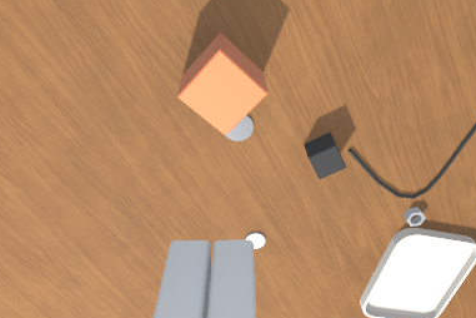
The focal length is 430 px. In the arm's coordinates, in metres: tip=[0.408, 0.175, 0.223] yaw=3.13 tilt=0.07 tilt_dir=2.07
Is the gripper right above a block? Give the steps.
Block: at (223, 85)
Spot straight below the gripper: (218, 86)
Gap right in the image ≈ 0.003 m
Gap up in the image ≈ 0.000 m
Image right, in the arm's axes = (cos(yaw), sin(yaw)) = (cos(3.13), sin(3.13)) = (-1.000, 0.012)
Image up, in the arm's axes = (-sin(yaw), cos(yaw)) = (-0.012, -1.000)
Move = gap right · image right + gap up · image up = 0.003 · (-1.000, 0.012) + 0.000 · (-0.012, -1.000) = (-0.003, 0.000) m
Goal = tip + move = (0.408, 0.175) + (-0.003, 0.000) = (0.405, 0.175) m
Length of the move = √((-0.003)² + 0.000²) = 0.003 m
Lined up (within 0.02 m)? 0.003 < 0.02, so yes
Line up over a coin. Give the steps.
Coin: at (241, 130)
Spot straight below the gripper: (218, 86)
Gap right in the image ≈ 0.017 m
Gap up in the image ≈ -0.055 m
Image right, in the arm's axes = (cos(yaw), sin(yaw)) = (cos(3.13), sin(3.13)) = (-1.000, 0.012)
Image up, in the arm's axes = (-sin(yaw), cos(yaw)) = (-0.012, -1.000)
Move = gap right · image right + gap up · image up = 0.017 · (-1.000, 0.012) + (-0.055) · (-0.012, -1.000) = (-0.016, 0.055) m
Goal = tip + move = (0.408, 0.175) + (-0.016, 0.055) = (0.392, 0.230) m
Length of the move = √((-0.016)² + 0.055²) = 0.057 m
Lined up before moving (within 0.02 m)? 0.057 ≥ 0.02, so no
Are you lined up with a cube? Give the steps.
Cube: at (324, 155)
Spot straight below the gripper: (218, 86)
Gap right in the image ≈ 0.083 m
Gap up in the image ≈ -0.067 m
Image right, in the arm's axes = (cos(yaw), sin(yaw)) = (cos(3.13), sin(3.13)) = (-1.000, 0.012)
Image up, in the arm's axes = (-sin(yaw), cos(yaw)) = (-0.012, -1.000)
Move = gap right · image right + gap up · image up = 0.083 · (-1.000, 0.012) + (-0.067) · (-0.012, -1.000) = (-0.082, 0.068) m
Goal = tip + move = (0.408, 0.175) + (-0.082, 0.068) = (0.326, 0.243) m
Length of the move = √((-0.082)² + 0.068²) = 0.107 m
Lined up (within 0.02 m)? 0.107 ≥ 0.02, so no
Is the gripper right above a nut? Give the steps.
Nut: at (416, 219)
Spot straight below the gripper: (218, 86)
Gap right in the image ≈ 0.185 m
Gap up in the image ≈ -0.152 m
Image right, in the arm's axes = (cos(yaw), sin(yaw)) = (cos(3.13), sin(3.13)) = (-1.000, 0.012)
Image up, in the arm's axes = (-sin(yaw), cos(yaw)) = (-0.012, -1.000)
Move = gap right · image right + gap up · image up = 0.185 · (-1.000, 0.012) + (-0.152) · (-0.012, -1.000) = (-0.183, 0.154) m
Goal = tip + move = (0.408, 0.175) + (-0.183, 0.154) = (0.225, 0.329) m
Length of the move = √((-0.183)² + 0.154²) = 0.239 m
Lined up (within 0.02 m)? 0.239 ≥ 0.02, so no
